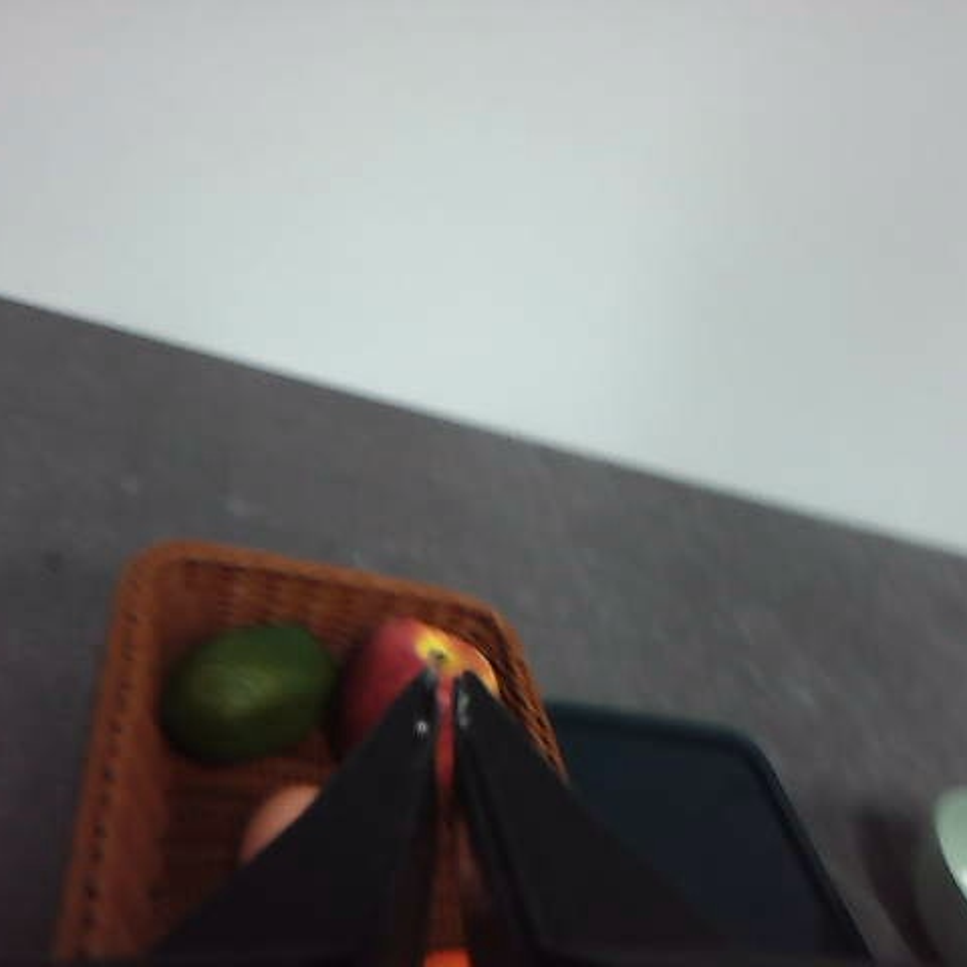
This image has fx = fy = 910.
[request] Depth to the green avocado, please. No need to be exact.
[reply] 38 centimetres.
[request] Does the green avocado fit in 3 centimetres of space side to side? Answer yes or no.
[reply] No.
